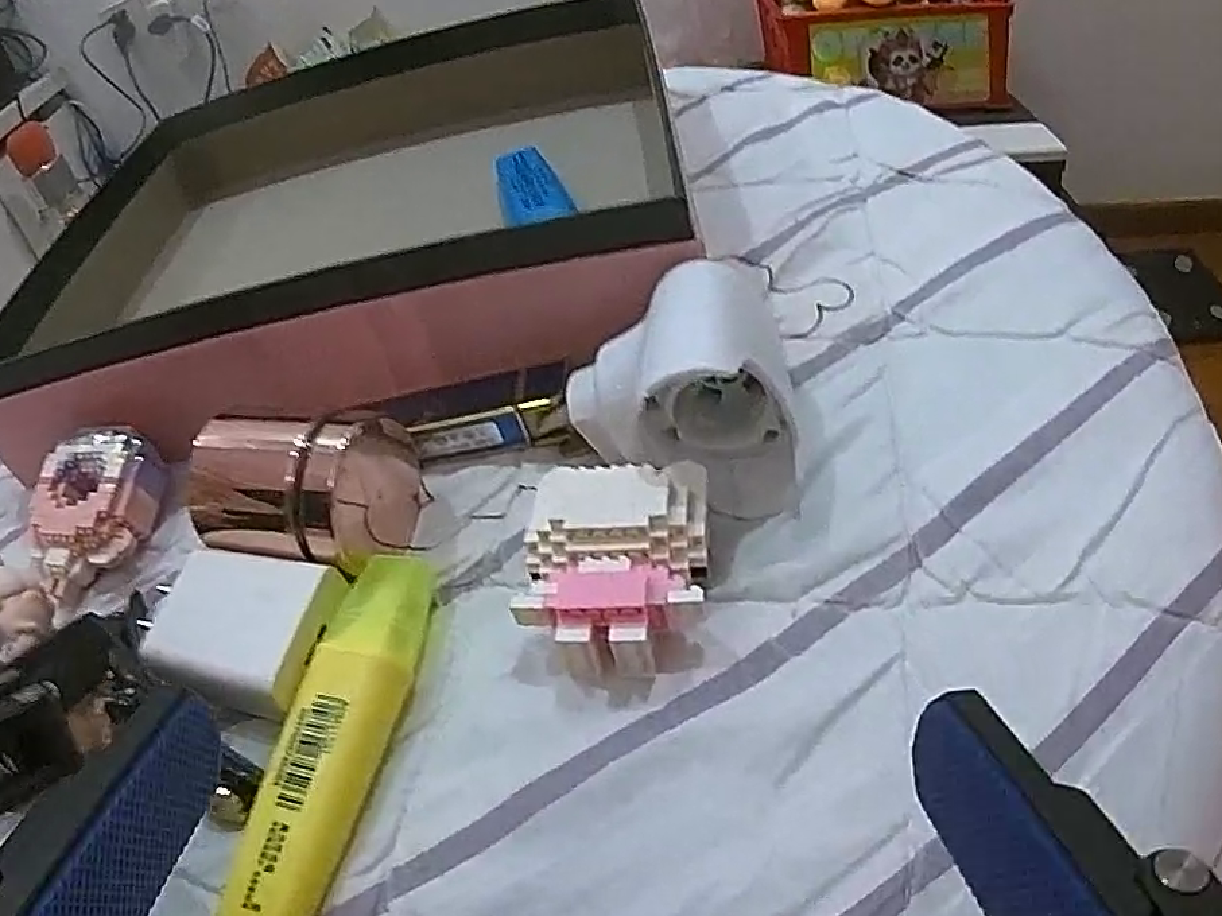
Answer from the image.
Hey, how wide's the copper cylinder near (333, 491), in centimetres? Roughly 4 centimetres.
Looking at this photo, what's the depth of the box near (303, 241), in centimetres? Roughly 37 centimetres.
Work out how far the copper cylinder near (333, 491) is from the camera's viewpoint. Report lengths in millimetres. Roughly 202 millimetres.
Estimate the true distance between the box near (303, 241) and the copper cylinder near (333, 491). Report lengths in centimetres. Roughly 21 centimetres.
